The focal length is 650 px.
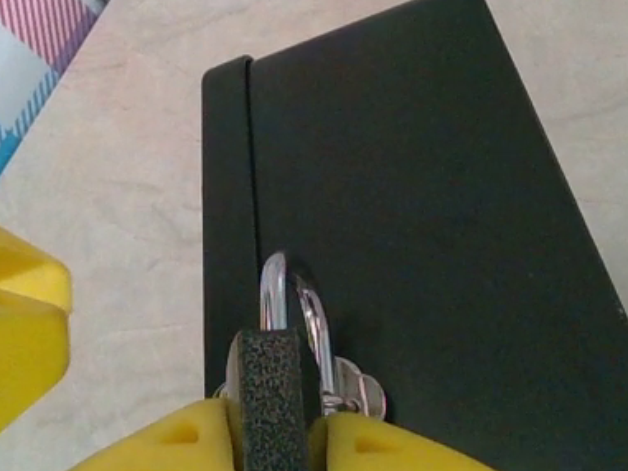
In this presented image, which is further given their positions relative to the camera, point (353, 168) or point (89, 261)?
point (89, 261)

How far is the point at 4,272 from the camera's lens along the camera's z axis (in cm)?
15.5

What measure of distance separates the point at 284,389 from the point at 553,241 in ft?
0.253

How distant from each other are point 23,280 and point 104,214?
0.354 metres

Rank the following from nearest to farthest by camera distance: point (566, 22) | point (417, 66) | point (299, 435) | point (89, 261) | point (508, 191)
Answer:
point (299, 435)
point (508, 191)
point (417, 66)
point (566, 22)
point (89, 261)

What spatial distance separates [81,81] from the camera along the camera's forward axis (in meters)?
0.618

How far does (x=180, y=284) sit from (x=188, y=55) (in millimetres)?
226

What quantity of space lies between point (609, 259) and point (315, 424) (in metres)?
0.265

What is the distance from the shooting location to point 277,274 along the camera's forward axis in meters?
0.108

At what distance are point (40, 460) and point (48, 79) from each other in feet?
1.460

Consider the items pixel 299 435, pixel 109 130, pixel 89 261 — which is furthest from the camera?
pixel 109 130

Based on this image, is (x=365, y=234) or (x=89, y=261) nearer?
(x=365, y=234)

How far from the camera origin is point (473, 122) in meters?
0.154

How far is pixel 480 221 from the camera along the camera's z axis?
14.1 centimetres

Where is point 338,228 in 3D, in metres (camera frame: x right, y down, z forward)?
(0.006, -0.002, 0.155)

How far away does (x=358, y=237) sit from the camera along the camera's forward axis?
0.497 ft

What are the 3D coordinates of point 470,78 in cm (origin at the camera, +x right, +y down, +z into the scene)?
(3.9, -3.9, 16.1)

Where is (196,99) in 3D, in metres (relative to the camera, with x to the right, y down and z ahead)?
(-0.094, -0.109, 0.511)

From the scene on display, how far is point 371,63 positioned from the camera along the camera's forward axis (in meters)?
0.177

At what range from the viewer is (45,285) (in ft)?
0.523

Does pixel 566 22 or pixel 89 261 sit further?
pixel 89 261

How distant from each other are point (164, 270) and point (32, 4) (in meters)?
0.409

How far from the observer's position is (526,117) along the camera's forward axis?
150 millimetres
